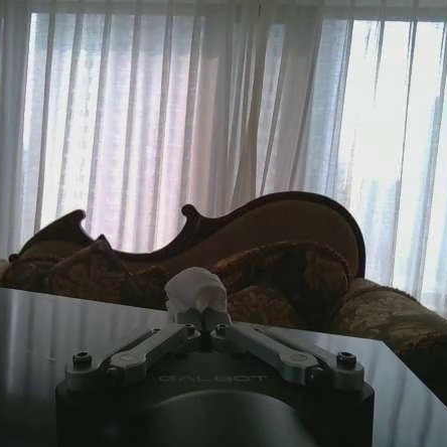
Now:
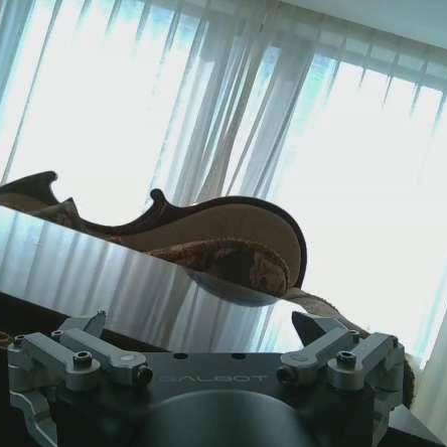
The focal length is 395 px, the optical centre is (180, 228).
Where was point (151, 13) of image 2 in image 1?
[143, 24]
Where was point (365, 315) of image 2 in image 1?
[442, 287]
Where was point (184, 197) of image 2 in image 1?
[218, 207]
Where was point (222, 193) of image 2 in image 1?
[257, 194]
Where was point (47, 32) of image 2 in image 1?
[46, 71]
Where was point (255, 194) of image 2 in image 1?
[291, 187]
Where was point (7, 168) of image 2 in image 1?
[38, 214]
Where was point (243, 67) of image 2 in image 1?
[249, 55]
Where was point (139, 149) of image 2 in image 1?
[161, 165]
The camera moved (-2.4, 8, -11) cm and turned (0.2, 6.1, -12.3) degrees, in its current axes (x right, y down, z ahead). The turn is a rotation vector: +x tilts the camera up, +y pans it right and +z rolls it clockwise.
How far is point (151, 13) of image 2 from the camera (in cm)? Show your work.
Same point in image 1: (143, 24)
Lens distortion: small
Without the rotation = (143, 24) rotated by (-0.2, -6.1, 12.3) degrees = (145, 16)
Disparity in x = 145 − 151 = -6 px, too small to triangulate
Depth by eye ≈ 256.6 cm
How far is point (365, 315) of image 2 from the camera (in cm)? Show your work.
Same point in image 1: (442, 287)
Lens distortion: small
Without the rotation = (442, 287) rotated by (-0.2, -6.1, 12.3) degrees = (369, 332)
Disparity in y = 332 − 315 = 17 px
Pixels from centre = 332 − 228 = 104 px
Depth = (focal length × move down − pixels from centre × move ahead) ÷ disparity = (395 × 8 − 104 × (-11)) ÷ 17 = (3160 − (-1144)) ÷ 17 = 4304 ÷ 17 = 253.2 cm
